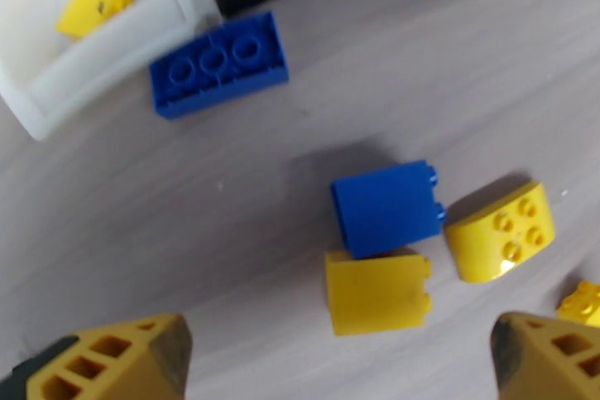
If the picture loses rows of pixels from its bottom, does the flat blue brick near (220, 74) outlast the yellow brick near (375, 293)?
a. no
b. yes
b. yes
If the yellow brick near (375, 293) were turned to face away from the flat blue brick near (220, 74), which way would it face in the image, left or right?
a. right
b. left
a. right
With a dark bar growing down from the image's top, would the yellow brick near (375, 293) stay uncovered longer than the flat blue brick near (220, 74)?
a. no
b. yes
b. yes
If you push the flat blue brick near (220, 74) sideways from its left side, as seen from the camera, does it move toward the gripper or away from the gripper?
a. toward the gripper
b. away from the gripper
a. toward the gripper
